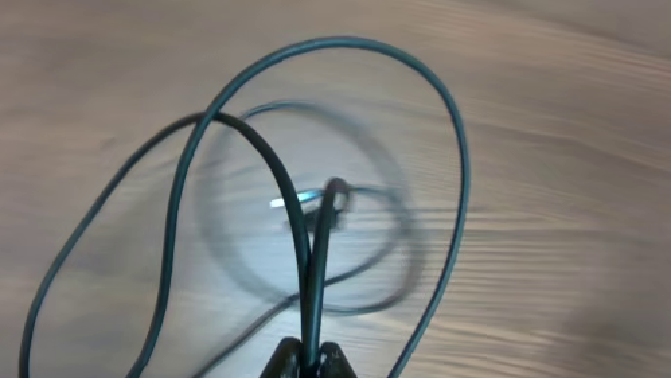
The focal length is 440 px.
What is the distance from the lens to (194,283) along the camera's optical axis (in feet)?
1.189

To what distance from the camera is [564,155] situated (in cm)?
51.2

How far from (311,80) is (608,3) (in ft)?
1.212

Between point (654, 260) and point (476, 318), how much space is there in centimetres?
24.9

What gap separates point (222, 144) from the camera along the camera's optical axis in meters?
0.398

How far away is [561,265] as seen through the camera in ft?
1.563

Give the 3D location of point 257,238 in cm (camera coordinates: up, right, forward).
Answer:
(-4.5, -7.0, 38.7)

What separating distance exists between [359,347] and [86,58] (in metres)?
0.355

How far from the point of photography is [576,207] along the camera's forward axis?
1.642 ft

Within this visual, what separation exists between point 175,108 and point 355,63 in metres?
0.187

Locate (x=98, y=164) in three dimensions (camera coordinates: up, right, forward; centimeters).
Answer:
(2.1, -20.1, 36.2)

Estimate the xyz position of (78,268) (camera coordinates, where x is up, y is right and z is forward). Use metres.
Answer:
(-0.064, -0.207, 0.339)

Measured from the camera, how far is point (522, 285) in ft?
1.496

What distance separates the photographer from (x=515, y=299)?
17.73 inches

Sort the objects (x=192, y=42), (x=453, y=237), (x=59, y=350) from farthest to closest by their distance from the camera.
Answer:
(x=453, y=237) → (x=192, y=42) → (x=59, y=350)

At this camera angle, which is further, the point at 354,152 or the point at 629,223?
the point at 629,223

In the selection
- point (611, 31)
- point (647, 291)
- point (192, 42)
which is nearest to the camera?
point (192, 42)

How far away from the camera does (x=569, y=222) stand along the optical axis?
493mm

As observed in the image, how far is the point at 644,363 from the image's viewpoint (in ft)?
1.571

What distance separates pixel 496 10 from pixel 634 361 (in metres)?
0.424

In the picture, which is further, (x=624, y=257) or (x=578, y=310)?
(x=624, y=257)

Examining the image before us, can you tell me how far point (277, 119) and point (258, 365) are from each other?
22.4 cm
